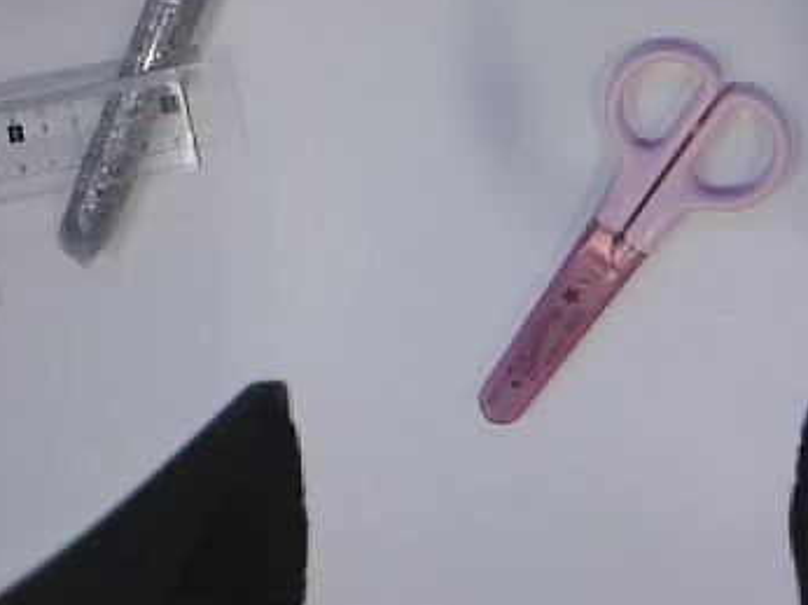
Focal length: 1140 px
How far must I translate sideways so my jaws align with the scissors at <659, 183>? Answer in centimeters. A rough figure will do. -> right by 4 cm
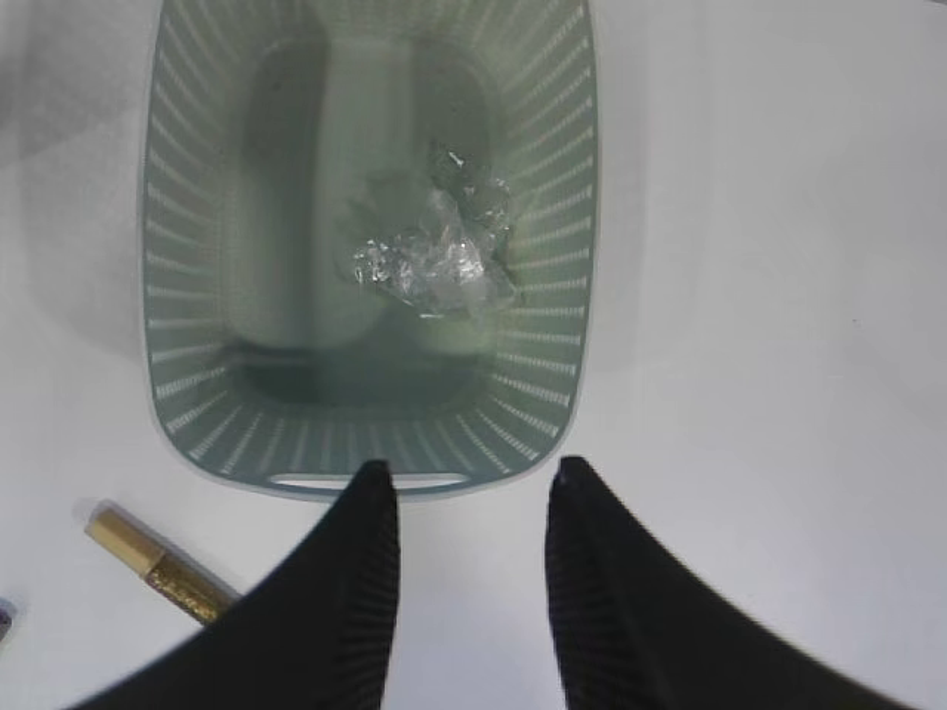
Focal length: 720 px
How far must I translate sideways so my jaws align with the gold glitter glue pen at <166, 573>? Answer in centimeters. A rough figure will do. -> left by 13 cm
